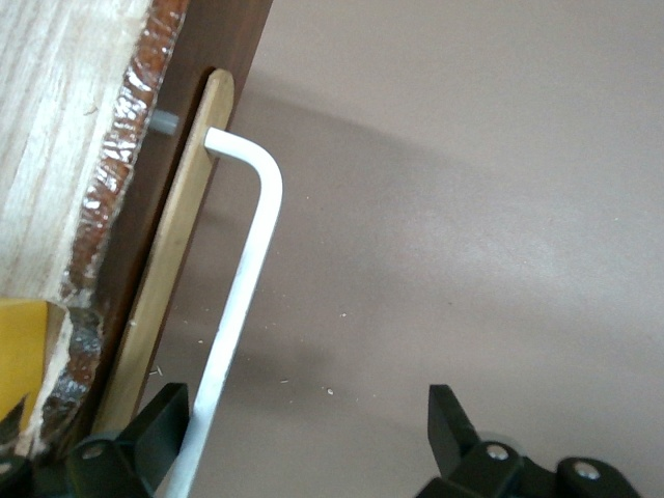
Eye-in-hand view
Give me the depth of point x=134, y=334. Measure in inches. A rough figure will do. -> 5 inches
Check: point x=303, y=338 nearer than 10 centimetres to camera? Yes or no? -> no
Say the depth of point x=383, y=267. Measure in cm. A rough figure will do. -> 28 centimetres
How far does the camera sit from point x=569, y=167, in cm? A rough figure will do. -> 29 centimetres
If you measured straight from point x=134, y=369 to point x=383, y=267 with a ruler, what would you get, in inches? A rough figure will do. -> 7 inches
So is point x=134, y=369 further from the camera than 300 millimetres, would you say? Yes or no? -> no
